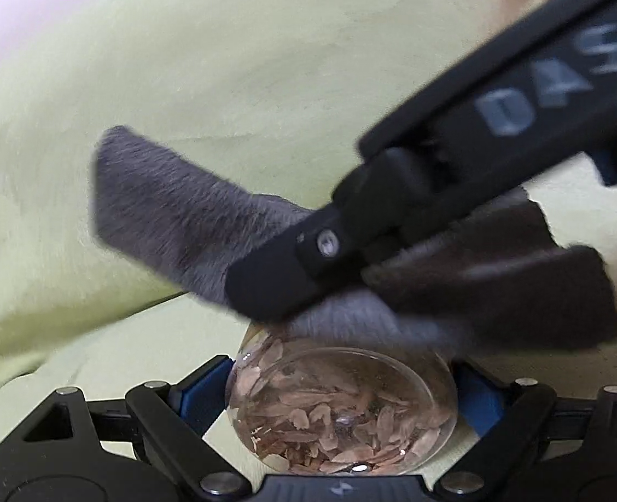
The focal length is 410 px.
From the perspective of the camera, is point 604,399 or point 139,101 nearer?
point 604,399

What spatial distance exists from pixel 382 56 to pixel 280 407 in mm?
323

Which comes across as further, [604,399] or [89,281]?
[89,281]

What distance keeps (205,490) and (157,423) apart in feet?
0.091

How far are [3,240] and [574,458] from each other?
21.21 inches

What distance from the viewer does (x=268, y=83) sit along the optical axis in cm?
34.5

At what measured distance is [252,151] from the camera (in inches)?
14.24

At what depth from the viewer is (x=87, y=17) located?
1.080ft

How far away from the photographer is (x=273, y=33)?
0.333m

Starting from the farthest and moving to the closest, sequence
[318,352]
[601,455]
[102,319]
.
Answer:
[102,319] > [318,352] > [601,455]

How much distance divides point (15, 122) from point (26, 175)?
0.063m

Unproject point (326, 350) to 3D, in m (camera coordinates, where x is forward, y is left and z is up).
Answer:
(0.112, -0.005, -0.028)

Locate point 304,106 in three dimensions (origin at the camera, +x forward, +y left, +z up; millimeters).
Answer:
(350, 5, 128)

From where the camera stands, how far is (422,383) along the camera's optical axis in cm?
11.0

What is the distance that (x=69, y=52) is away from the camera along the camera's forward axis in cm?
33.7

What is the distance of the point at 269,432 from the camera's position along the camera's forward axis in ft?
0.392

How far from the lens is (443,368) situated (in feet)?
0.361

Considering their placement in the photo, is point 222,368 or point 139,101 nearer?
point 222,368

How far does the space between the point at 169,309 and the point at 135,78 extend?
0.798 ft

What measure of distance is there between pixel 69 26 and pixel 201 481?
17.91 inches

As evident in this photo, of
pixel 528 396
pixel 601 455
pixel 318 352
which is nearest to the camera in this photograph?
pixel 601 455

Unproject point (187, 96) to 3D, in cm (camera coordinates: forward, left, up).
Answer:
(34.8, 11.3, 14.2)

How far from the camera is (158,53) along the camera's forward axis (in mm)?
338
